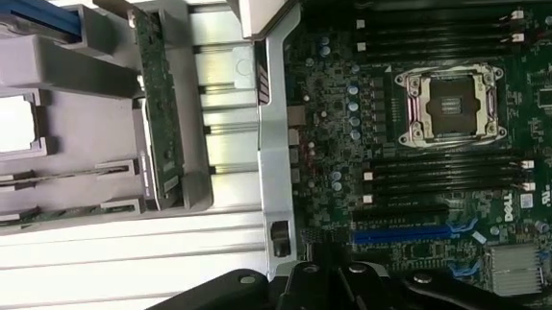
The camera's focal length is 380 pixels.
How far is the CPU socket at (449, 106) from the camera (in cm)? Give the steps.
Actual span ≈ 8.3 cm
Edges: (408, 108), (496, 104)
Apparent span = √((496 - 408)² + (108 - 104)²) = 88 px
Depth = focal length · actual span / apparent span = 380 · 8.3 / 88 = 35.8 cm
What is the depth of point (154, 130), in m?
0.29
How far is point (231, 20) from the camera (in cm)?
36.7
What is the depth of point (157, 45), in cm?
31.6
